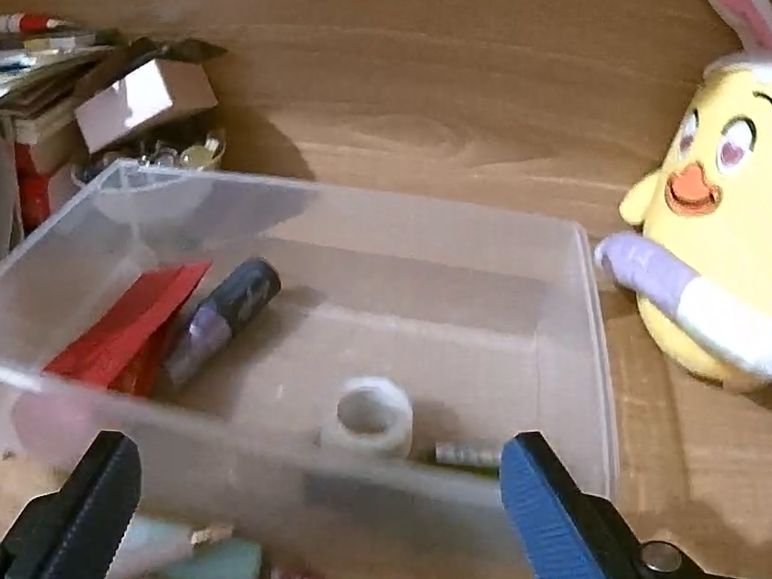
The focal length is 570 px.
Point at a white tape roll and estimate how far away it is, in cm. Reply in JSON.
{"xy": [370, 418], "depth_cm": 24.1}
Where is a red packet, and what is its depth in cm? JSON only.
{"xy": [98, 355], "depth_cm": 25.4}
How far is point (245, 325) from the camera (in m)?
0.295
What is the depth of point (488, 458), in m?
0.194
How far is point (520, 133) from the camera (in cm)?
35.4
